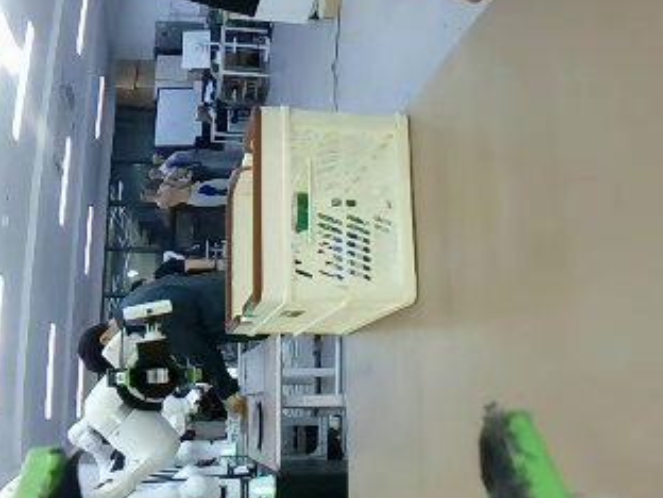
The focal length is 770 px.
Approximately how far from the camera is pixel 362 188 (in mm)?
872

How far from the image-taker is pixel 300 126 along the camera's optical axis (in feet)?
2.85

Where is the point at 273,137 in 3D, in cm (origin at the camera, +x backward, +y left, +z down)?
(-85.8, 6.5, -12.5)

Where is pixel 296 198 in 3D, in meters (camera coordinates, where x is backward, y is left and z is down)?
(-0.848, 0.038, -0.055)

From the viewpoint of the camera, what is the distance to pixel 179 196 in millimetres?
4497

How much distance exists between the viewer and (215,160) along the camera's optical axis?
4.54 metres

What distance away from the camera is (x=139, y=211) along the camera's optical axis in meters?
4.52

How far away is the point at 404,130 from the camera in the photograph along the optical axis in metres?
0.91

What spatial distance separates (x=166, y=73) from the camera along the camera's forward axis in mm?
4483

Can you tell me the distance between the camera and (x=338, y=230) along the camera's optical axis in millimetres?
853

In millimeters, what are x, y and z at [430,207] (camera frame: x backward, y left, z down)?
(-892, -115, -48)

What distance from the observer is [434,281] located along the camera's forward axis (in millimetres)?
881
